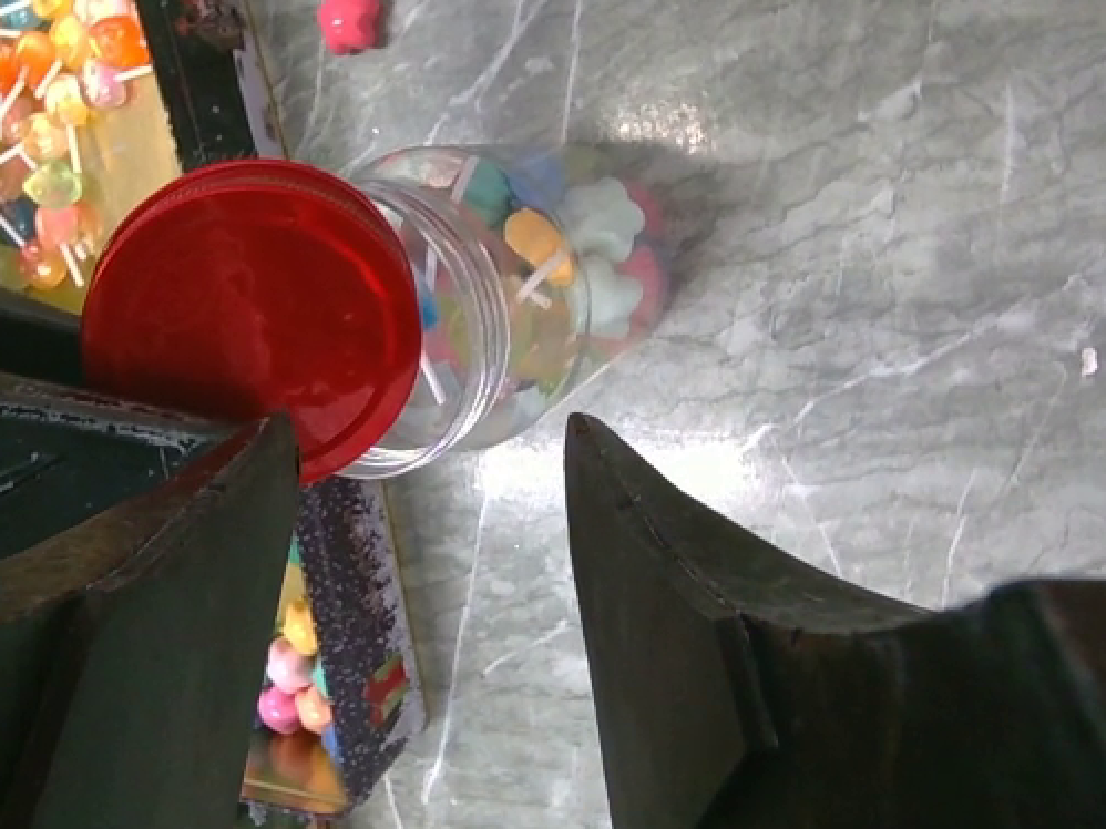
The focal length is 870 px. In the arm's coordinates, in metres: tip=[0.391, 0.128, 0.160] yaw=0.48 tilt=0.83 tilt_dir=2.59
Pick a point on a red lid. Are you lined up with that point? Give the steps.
Red lid: at (251, 293)
Going straight down, the gripper lands at: (650, 320)
Gap right in the image ≈ -0.030 m
Gap up in the image ≈ 0.024 m
Image right, in the arm's axes = (cos(yaw), sin(yaw)) = (cos(0.48), sin(0.48)) = (0.887, 0.462)
Image up, in the arm's axes = (-sin(yaw), cos(yaw)) = (-0.462, 0.887)
Move = gap right × image right + gap up × image up = -0.030 × (0.887, 0.462) + 0.024 × (-0.462, 0.887) = (-0.038, 0.007) m
New position = tip + move = (0.391, 0.128) + (-0.038, 0.007) = (0.353, 0.135) m
Distance to move = √((-0.038)² + 0.007²) = 0.039 m
Lined up (within 0.02 m)? 0.039 ≥ 0.02, so no
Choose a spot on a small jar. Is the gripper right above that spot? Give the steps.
Small jar: at (537, 249)
Going straight down, the gripper lands at: (650, 320)
Gap right in the image ≈ -0.017 m
Gap up in the image ≈ 0.024 m
Image right, in the arm's axes = (cos(yaw), sin(yaw)) = (cos(0.48), sin(0.48)) = (0.887, 0.462)
Image up, in the arm's axes = (-sin(yaw), cos(yaw)) = (-0.462, 0.887)
Move = gap right × image right + gap up × image up = -0.017 × (0.887, 0.462) + 0.024 × (-0.462, 0.887) = (-0.026, 0.013) m
New position = tip + move = (0.391, 0.128) + (-0.026, 0.013) = (0.365, 0.141) m
Distance to move = √((-0.026)² + 0.013²) = 0.029 m
Lined up (within 0.02 m)? 0.029 ≥ 0.02, so no
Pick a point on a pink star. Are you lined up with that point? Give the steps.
Pink star: at (349, 16)
Going straight down, the gripper lands at: (650, 320)
Gap right in the image ≈ -0.111 m
Gap up in the image ≈ 0.094 m
Image right, in the arm's axes = (cos(yaw), sin(yaw)) = (cos(0.48), sin(0.48)) = (0.887, 0.462)
Image up, in the arm's axes = (-sin(yaw), cos(yaw)) = (-0.462, 0.887)
Move = gap right × image right + gap up × image up = -0.111 × (0.887, 0.462) + 0.094 × (-0.462, 0.887) = (-0.142, 0.032) m
New position = tip + move = (0.391, 0.128) + (-0.142, 0.032) = (0.249, 0.160) m
Distance to move = √((-0.142)² + 0.032²) = 0.146 m
Lined up (within 0.02 m)? 0.146 ≥ 0.02, so no
